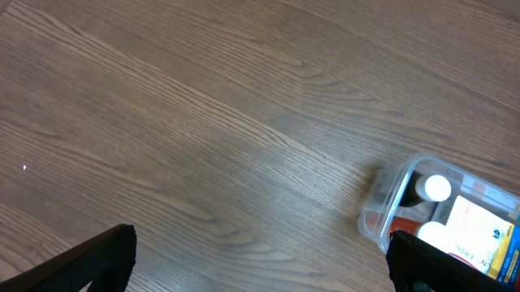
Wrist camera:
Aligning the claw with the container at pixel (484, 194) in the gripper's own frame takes 11.4 in to the right and 5.2 in down.
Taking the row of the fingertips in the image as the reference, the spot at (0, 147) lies above it.
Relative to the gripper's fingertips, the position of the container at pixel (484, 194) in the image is higher.
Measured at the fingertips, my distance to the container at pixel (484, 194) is 15.0 in.
